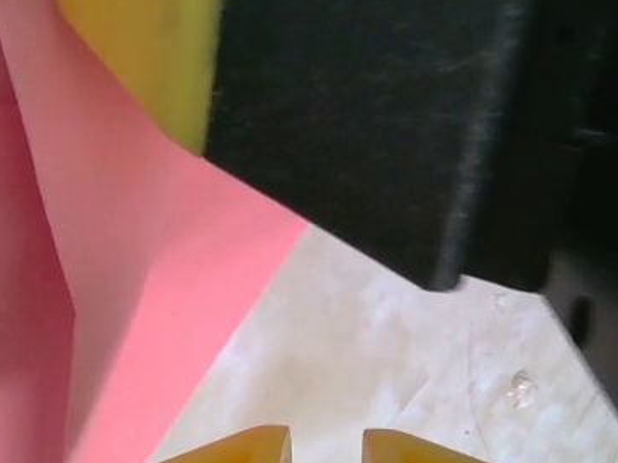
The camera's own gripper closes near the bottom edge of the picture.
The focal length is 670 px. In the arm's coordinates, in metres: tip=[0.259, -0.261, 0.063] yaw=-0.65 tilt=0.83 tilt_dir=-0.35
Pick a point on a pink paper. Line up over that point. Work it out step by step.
Pink paper: at (4, 316)
Where the gripper would land: (144, 355)
Gap right in the image: about -0.024 m
Gap up in the image: about 0.014 m
Image right, in the arm's axes = (cos(yaw), sin(yaw)) = (cos(-0.65), sin(-0.65)) = (0.796, -0.605)
Image up, in the arm's axes = (-sin(yaw), cos(yaw)) = (0.605, 0.796)
Move = gap right * image right + gap up * image up = -0.024 * (0.796, -0.605) + 0.014 * (0.605, 0.796) = (-0.011, 0.026) m
Goal = tip + move = (0.259, -0.261) + (-0.011, 0.026) = (0.248, -0.235) m
Distance to move = sqrt((-0.011)^2 + 0.026^2) = 0.028 m
Lined up before moving (within 0.02 m)? 0.028 >= 0.02, so no
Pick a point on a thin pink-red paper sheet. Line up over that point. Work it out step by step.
Thin pink-red paper sheet: at (167, 248)
Where the gripper would land: (144, 355)
Gap right in the image: about 0.005 m
Gap up in the image: about 0.019 m
Image right, in the arm's axes = (cos(yaw), sin(yaw)) = (cos(-0.65), sin(-0.65)) = (0.796, -0.605)
Image up, in the arm's axes = (-sin(yaw), cos(yaw)) = (0.605, 0.796)
Move = gap right * image right + gap up * image up = 0.005 * (0.796, -0.605) + 0.019 * (0.605, 0.796) = (0.015, 0.012) m
Goal = tip + move = (0.259, -0.261) + (0.015, 0.012) = (0.274, -0.249) m
Distance to move = sqrt(0.015^2 + 0.012^2) = 0.019 m
Lined up before moving (within 0.02 m)? 0.019 < 0.02, so yes
